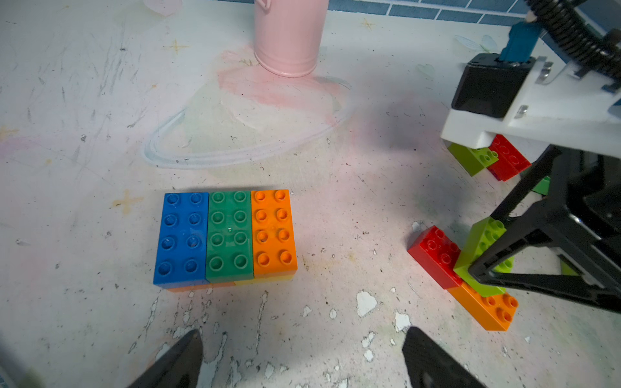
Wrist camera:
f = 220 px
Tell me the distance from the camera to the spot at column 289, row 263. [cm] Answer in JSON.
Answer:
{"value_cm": 16}
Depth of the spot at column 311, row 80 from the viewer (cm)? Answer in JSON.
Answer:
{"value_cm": 31}
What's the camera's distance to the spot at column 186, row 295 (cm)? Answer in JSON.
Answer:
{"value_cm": 18}
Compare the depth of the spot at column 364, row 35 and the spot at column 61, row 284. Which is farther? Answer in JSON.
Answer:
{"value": "spot at column 364, row 35"}
